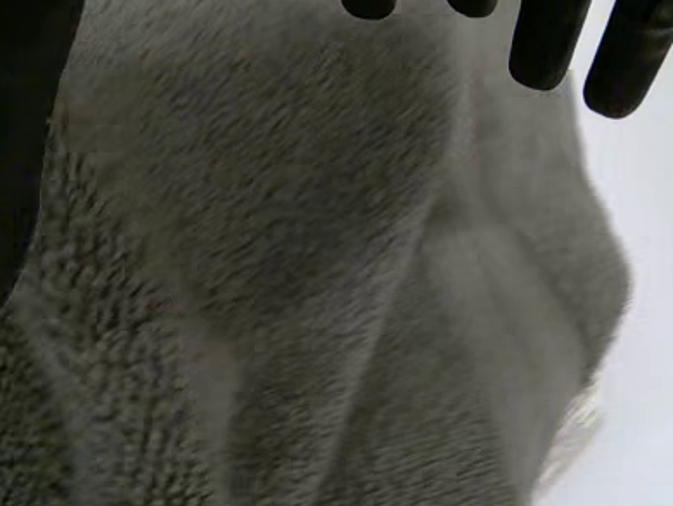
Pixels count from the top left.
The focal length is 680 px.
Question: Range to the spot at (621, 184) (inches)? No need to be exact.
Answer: Estimated at 13 in.

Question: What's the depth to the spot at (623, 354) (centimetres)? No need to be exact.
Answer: The camera is 31 cm from the spot at (623, 354).

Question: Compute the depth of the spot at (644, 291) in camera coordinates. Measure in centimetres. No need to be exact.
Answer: It's about 33 cm away.

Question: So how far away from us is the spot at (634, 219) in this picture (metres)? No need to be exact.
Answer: Approximately 0.34 m.

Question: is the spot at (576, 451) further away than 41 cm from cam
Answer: No

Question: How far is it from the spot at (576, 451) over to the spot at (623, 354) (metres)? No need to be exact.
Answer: Approximately 0.06 m.

